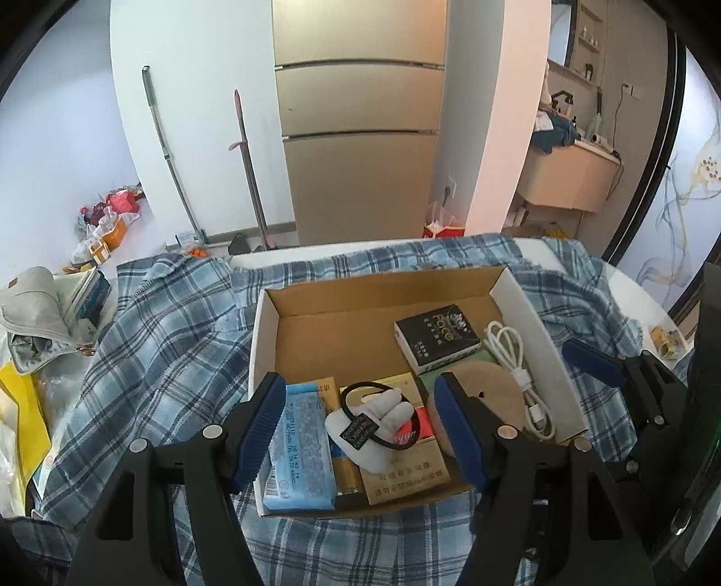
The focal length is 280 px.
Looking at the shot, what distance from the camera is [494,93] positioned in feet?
2.42

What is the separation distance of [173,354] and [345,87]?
830mm

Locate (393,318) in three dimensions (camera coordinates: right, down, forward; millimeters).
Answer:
(31, 14, 261)

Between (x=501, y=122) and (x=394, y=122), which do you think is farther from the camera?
(x=501, y=122)

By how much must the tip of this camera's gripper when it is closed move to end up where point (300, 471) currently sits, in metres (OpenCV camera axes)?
(-0.033, 0.058, 0.001)

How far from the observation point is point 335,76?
0.61m

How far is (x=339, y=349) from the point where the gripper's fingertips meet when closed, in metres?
0.11

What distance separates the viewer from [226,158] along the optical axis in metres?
1.17

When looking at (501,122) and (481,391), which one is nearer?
(481,391)

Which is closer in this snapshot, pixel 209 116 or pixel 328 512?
pixel 328 512

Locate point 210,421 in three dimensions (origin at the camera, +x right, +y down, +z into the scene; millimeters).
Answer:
(-117, 92, 181)

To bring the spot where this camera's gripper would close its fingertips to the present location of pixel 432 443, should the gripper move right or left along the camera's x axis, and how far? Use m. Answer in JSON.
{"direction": "right", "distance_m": 0.049}

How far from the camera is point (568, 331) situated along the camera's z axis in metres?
0.25

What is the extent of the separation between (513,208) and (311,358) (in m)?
1.90

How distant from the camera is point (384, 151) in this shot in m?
0.83

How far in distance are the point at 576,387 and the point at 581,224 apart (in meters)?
2.08

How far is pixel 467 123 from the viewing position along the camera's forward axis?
0.98 metres

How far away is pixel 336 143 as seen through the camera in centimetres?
78.4

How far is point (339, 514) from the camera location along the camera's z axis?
0.411ft

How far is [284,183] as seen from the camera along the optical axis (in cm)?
134.9

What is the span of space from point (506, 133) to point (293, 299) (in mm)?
1141

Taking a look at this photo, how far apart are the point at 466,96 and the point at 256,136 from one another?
1.01 m

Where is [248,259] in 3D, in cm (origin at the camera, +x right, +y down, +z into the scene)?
(-14.1, -5.6, 32.5)

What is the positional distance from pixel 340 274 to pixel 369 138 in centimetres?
69.9

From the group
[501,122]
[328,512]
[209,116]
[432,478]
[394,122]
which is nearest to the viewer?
[328,512]

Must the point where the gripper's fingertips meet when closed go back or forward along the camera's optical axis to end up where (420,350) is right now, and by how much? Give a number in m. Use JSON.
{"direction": "forward", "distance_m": 0.086}

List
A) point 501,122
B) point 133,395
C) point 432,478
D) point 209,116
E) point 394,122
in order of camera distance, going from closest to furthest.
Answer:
1. point 432,478
2. point 133,395
3. point 394,122
4. point 501,122
5. point 209,116
